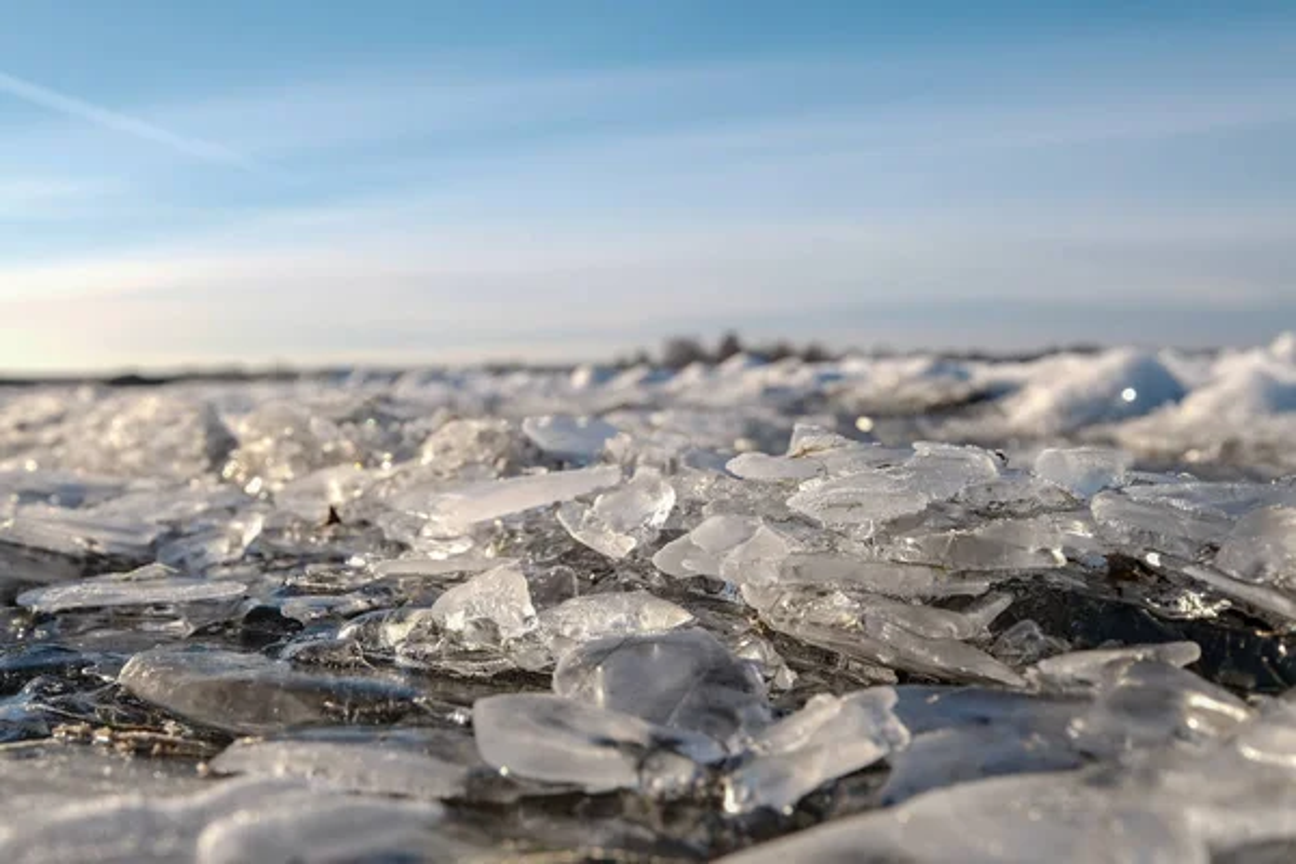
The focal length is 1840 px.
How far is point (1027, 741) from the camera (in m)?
0.624
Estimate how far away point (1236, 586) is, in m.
0.715
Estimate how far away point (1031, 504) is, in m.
0.789
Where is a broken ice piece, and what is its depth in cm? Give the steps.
Pixel: (255, 692)
Edge pixels: (117, 677), (417, 709)
Size in pixels = √((417 - 117)² + (709 - 677)²) = 302 px
Actual size ≈ 12.0 cm
Distance = focal length · actual size / size in pixels = 1840 · 12.0 / 302 = 73.1 cm
